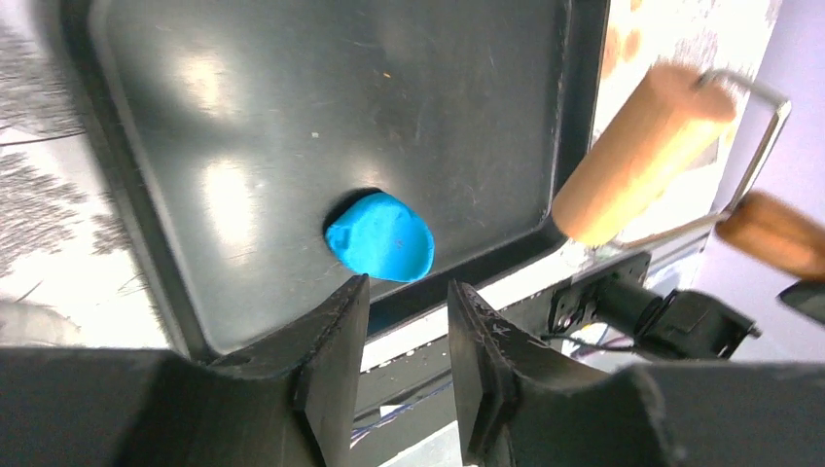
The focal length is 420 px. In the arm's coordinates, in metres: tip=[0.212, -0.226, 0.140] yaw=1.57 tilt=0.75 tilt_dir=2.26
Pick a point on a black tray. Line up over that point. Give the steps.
Black tray: pixel (268, 106)
Going straight down, the gripper lands at: (281, 194)
Gap right in the image: about -0.002 m
Gap up in the image: about 0.050 m
Image right, in the arm's axes = (cos(yaw), sin(yaw)) = (cos(1.57), sin(1.57)) = (0.001, 1.000)
Image up, in the arm's axes = (-sin(yaw), cos(yaw)) = (-1.000, 0.001)
Move = gap right * image right + gap up * image up = -0.002 * (0.001, 1.000) + 0.050 * (-1.000, 0.001) = (-0.050, -0.002) m
Goal = tip + move = (0.212, -0.226) + (-0.050, -0.002) = (0.162, -0.228) m
Length of the move = sqrt((-0.050)^2 + (-0.002)^2) = 0.050 m
Already lined up (within 0.02 m)? 0.050 >= 0.02, so no
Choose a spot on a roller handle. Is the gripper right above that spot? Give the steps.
Roller handle: pixel (766, 229)
Going straight down, the gripper lands at: (281, 194)
Gap right in the image: about 0.159 m
Gap up in the image: about 0.005 m (measured in the arm's xy plane; from this camera angle, the point appears below the landing spot)
Image right, in the arm's axes = (cos(yaw), sin(yaw)) = (cos(1.57), sin(1.57)) = (0.001, 1.000)
Image up, in the arm's axes = (-sin(yaw), cos(yaw)) = (-1.000, 0.001)
Move = gap right * image right + gap up * image up = 0.159 * (0.001, 1.000) + 0.005 * (-1.000, 0.001) = (-0.005, 0.159) m
Goal = tip + move = (0.212, -0.226) + (-0.005, 0.159) = (0.207, -0.067) m
Length of the move = sqrt((-0.005)^2 + 0.159^2) = 0.159 m
Lined up (within 0.02 m)? 0.159 >= 0.02, so no
